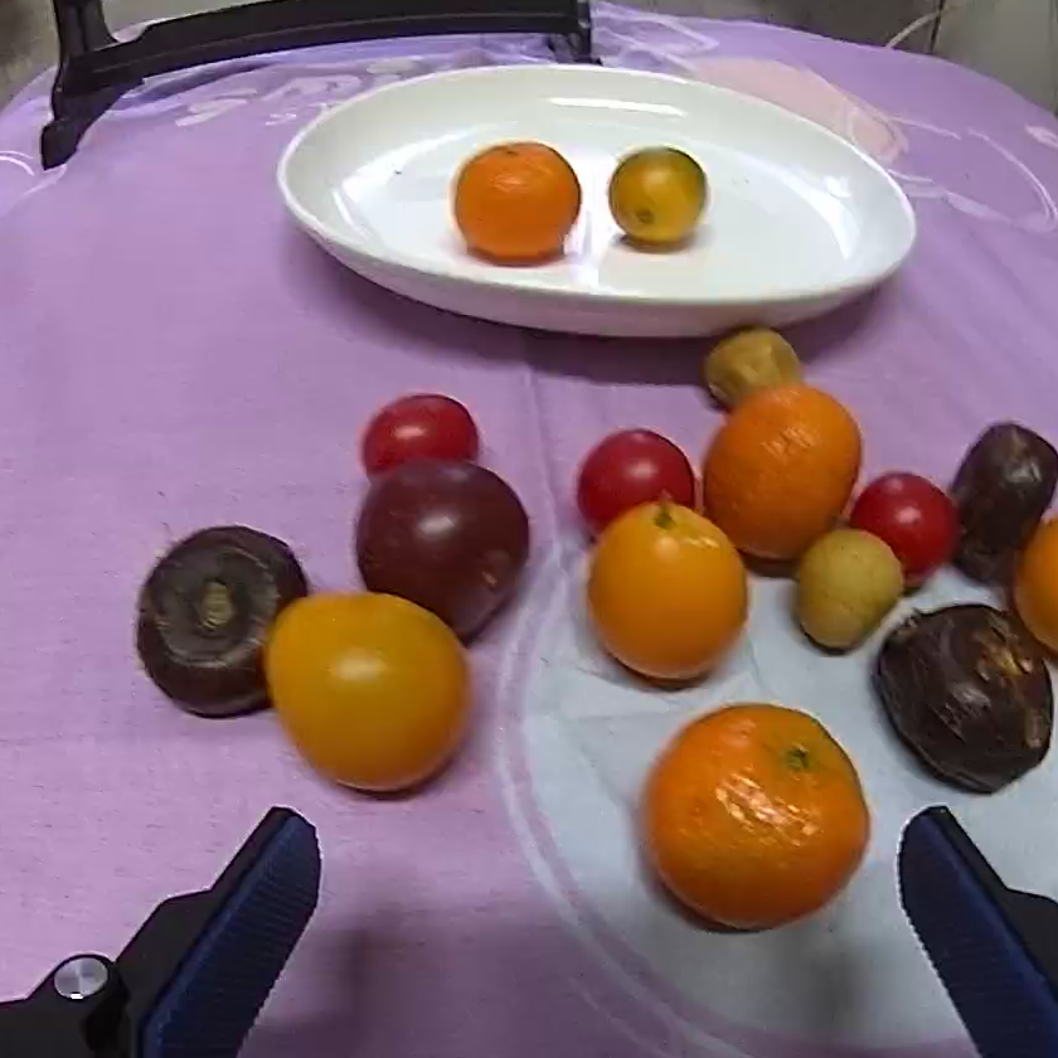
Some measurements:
**Measuring sideways from the white oval plate at 804,227, which edge of the frame, right or left, could a ruler reach in the shortest distance?**
right

**To look directly at the white oval plate at 804,227, should a person sharing the camera's viewpoint turn right or left?**
right

